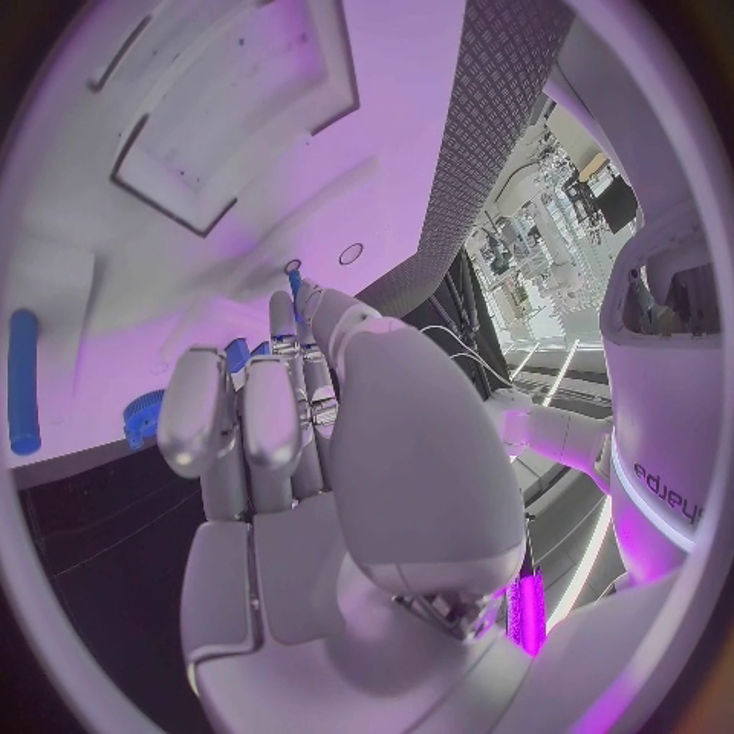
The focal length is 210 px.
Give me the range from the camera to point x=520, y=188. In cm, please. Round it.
156
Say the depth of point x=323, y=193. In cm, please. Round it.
9
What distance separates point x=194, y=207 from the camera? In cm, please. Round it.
5
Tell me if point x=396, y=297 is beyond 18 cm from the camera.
yes
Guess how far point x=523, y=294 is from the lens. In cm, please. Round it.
274
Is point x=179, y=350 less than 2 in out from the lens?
no
